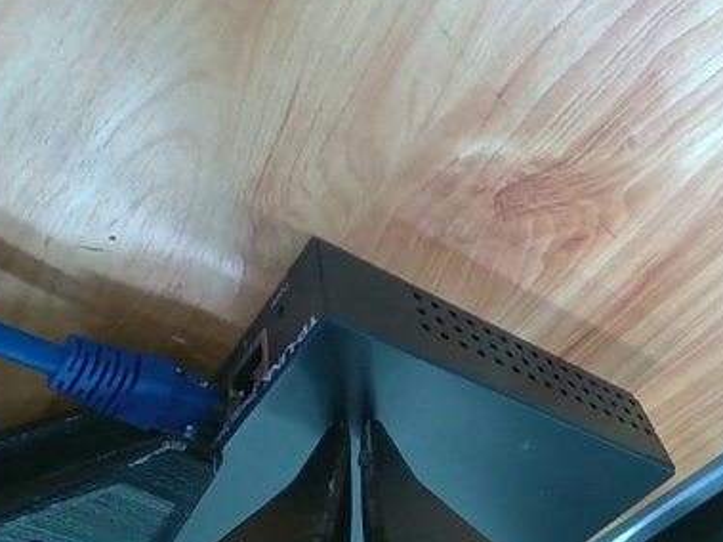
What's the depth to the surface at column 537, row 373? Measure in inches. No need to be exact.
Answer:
6
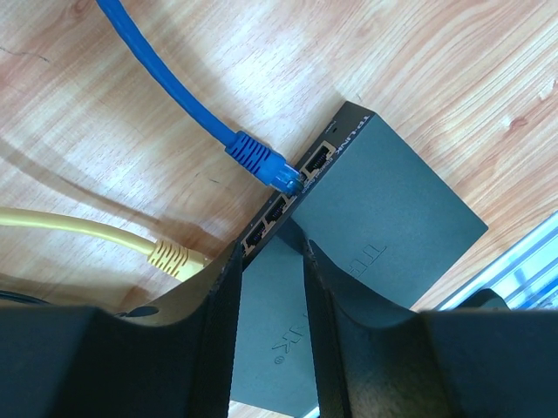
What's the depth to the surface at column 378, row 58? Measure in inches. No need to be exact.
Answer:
6
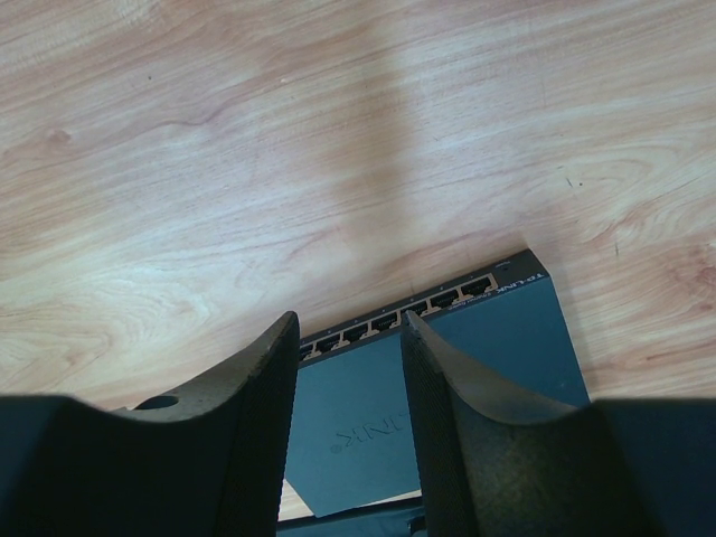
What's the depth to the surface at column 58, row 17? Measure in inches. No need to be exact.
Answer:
6
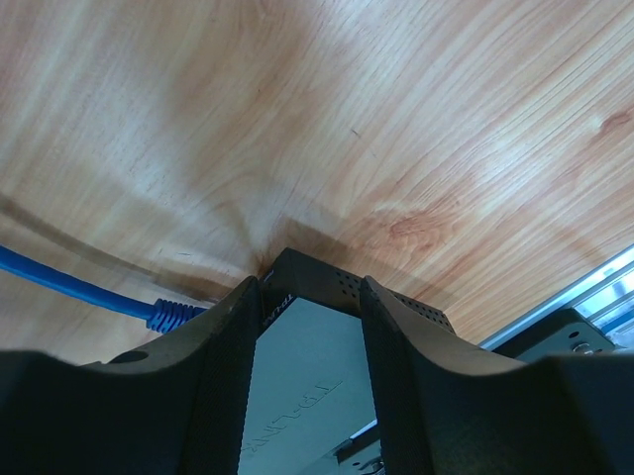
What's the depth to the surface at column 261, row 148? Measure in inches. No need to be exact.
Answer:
5
